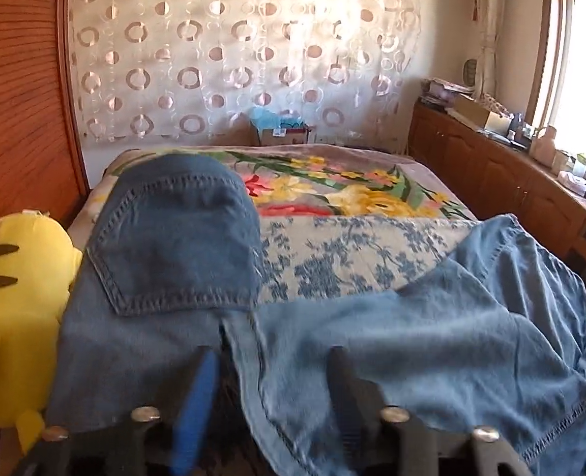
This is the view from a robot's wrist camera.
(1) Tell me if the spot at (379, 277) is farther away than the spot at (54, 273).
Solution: No
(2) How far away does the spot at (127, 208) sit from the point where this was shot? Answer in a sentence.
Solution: Its depth is about 24.7 cm.
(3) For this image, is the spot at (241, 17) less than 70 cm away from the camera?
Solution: No
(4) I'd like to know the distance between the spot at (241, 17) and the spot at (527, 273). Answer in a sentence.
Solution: The distance is about 182.3 cm.
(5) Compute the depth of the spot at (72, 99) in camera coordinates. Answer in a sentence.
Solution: It's 80.9 cm away.
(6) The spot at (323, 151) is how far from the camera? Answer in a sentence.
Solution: The depth is 130.6 cm.
